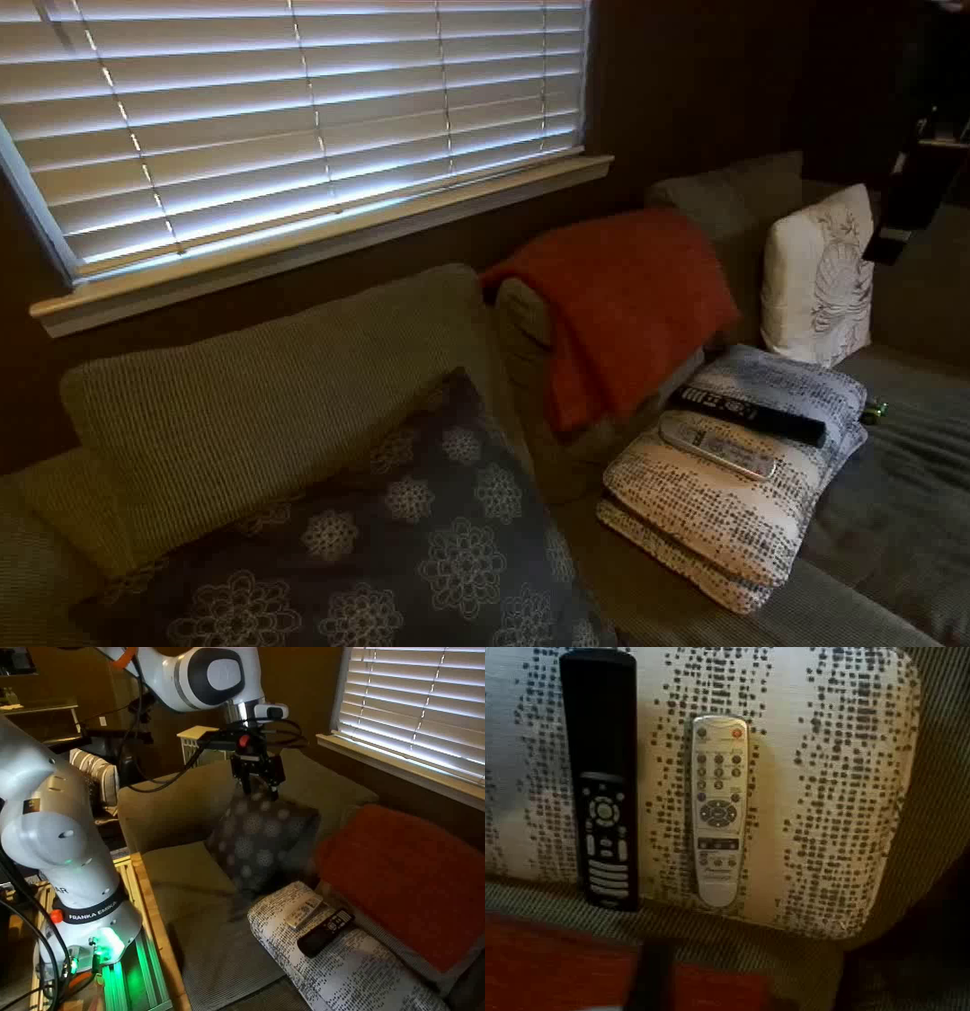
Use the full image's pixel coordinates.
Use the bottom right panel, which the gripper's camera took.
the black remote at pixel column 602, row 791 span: 22.8 cm
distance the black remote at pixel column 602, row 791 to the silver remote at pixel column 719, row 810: 9.9 cm
